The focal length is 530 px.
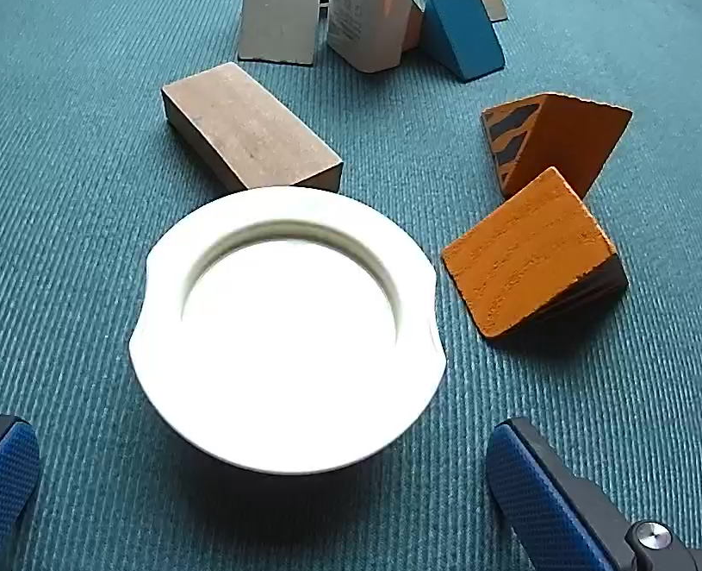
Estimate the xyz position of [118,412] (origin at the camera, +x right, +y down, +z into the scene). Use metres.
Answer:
(-0.053, 0.030, 0.112)

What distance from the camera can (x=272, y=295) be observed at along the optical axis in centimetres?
11.4

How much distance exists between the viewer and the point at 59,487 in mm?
100

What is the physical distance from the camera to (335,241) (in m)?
0.12

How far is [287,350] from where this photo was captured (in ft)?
0.35

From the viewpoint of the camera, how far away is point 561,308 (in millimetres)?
144

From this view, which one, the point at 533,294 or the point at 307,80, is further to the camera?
the point at 307,80

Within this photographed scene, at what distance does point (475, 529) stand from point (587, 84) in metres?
0.20

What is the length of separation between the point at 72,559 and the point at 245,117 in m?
0.13

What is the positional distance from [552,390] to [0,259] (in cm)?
15.7

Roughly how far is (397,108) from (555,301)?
92mm

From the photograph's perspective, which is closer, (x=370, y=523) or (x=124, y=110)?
(x=370, y=523)

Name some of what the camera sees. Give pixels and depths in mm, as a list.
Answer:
- white lid (286, 328): 110 mm

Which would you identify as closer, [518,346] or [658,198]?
[518,346]

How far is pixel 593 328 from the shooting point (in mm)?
144

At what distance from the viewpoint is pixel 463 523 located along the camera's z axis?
11.1cm

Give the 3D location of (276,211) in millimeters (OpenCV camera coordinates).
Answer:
(-17, -17, 121)

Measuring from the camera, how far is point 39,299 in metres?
0.12
